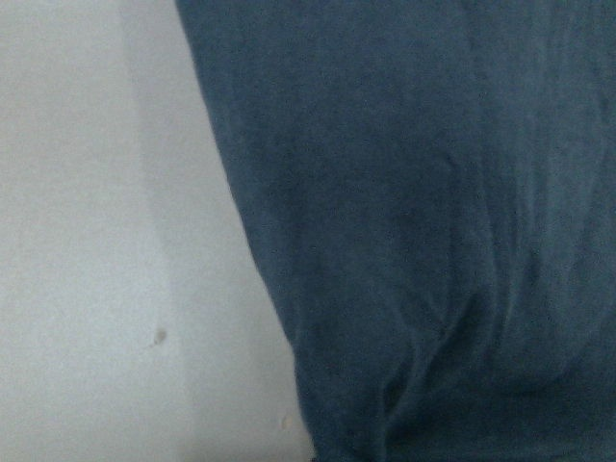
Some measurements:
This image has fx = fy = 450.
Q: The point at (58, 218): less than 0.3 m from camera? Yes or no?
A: Yes
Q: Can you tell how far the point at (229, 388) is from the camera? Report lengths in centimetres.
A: ~15.0 cm
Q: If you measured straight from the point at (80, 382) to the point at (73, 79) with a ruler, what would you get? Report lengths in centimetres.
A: ~9.9 cm
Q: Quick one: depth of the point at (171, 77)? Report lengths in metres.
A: ~0.152 m
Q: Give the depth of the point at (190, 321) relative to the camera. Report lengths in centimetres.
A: ~14.9 cm
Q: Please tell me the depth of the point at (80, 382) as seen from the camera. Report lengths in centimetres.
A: ~14.3 cm
